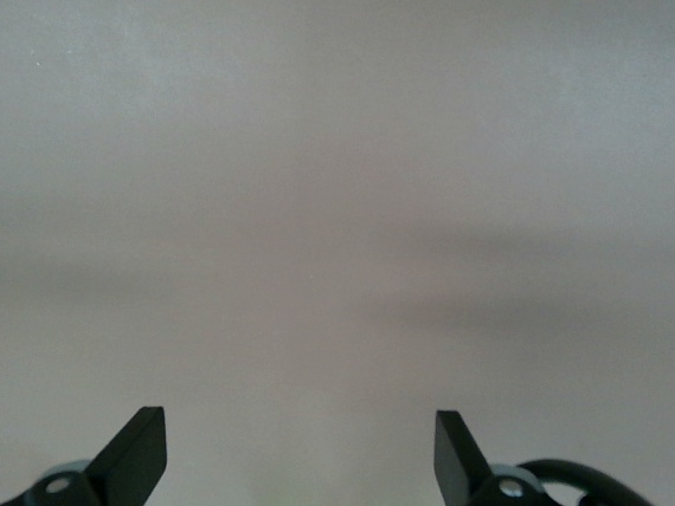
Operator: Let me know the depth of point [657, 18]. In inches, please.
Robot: 19.4
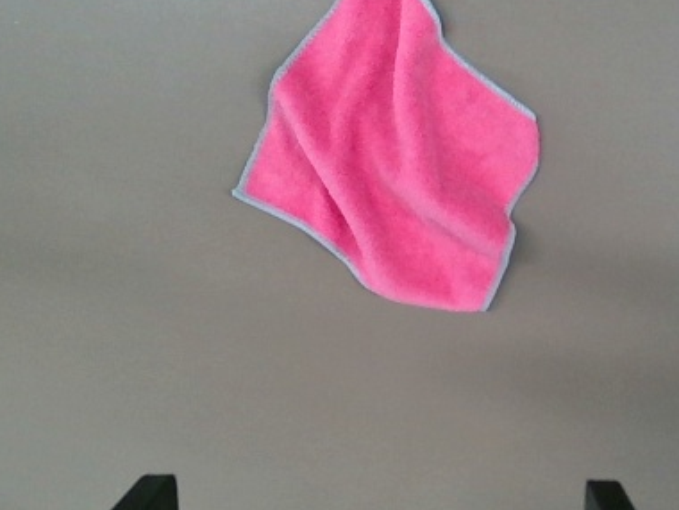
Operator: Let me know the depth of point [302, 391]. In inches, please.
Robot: 23.5
